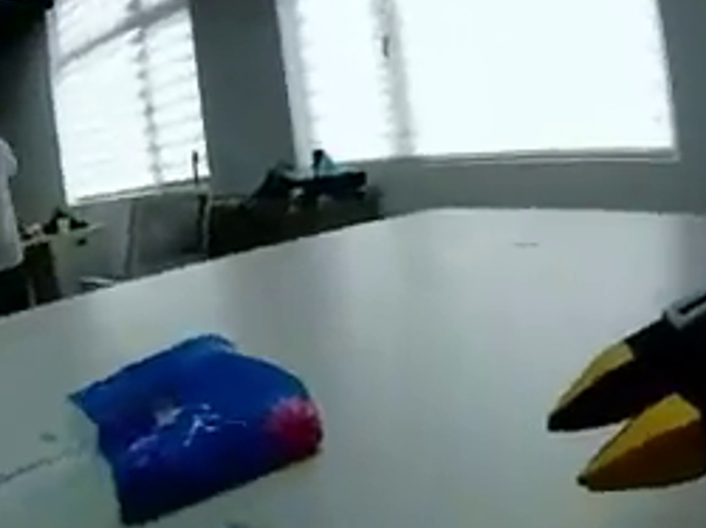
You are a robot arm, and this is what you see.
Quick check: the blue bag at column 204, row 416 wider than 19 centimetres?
Nope.

